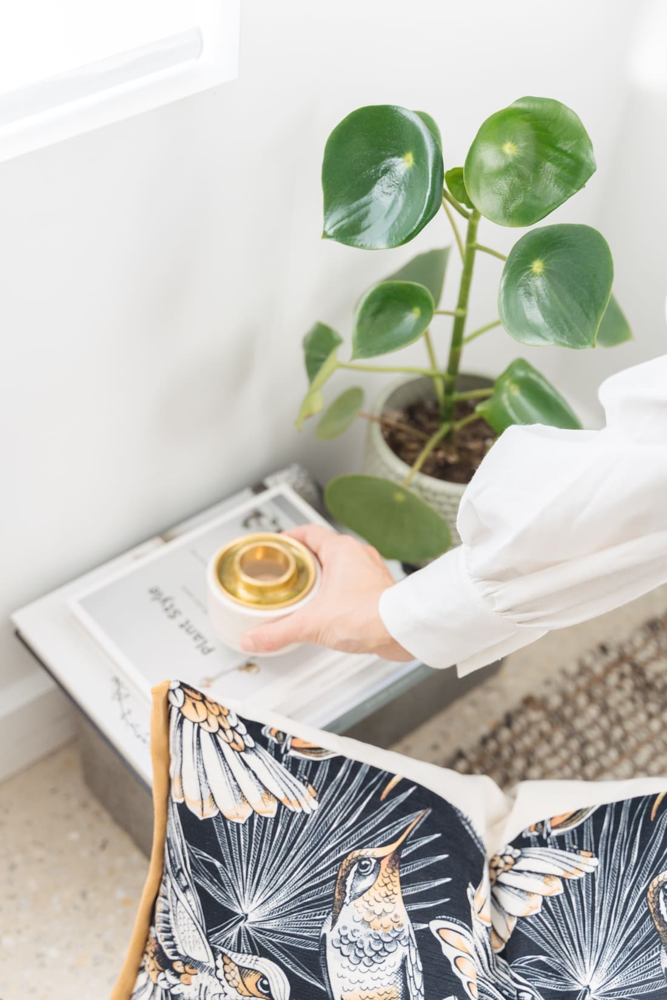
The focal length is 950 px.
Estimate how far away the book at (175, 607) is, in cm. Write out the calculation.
Edges: (101, 648), (321, 518)
True span ~ 28.9 cm
Span in the image = sqrt((321 - 101)**2 + (648 - 518)**2) = 256 px
Distance from the camera = focal length * true span / span in the image = 950 * 28.9 / 256 = 107.2 cm
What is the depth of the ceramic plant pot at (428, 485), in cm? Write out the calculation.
Edges: (486, 376), (452, 545)
True span ~ 21.7 cm
Span in the image = sqrt((486 - 452)**2 + (545 - 376)**2) = 172 px
Distance from the camera = focal length * true span / span in the image = 950 * 21.7 / 172 = 119.9 cm
